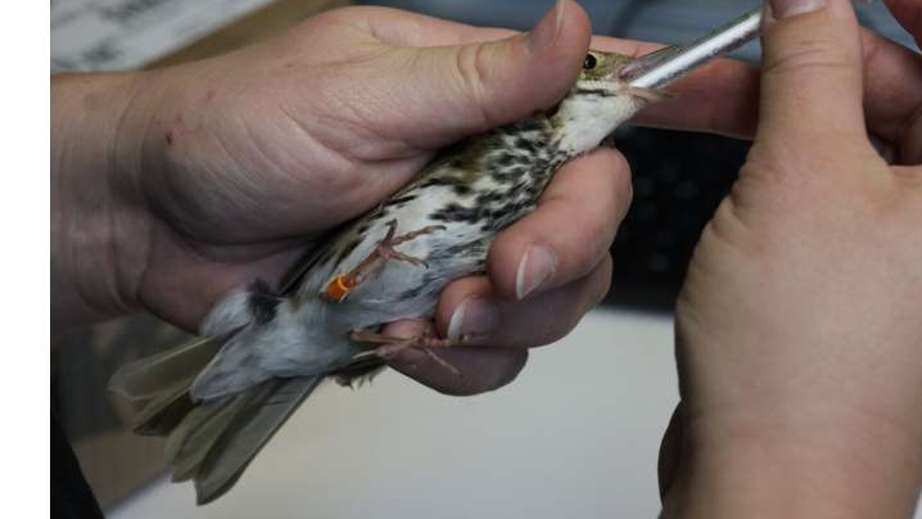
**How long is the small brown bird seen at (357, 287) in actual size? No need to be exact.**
roughly 150 millimeters

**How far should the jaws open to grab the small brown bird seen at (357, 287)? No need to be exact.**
roughly 42 millimeters

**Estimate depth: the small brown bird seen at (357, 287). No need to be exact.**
roughly 434 millimeters

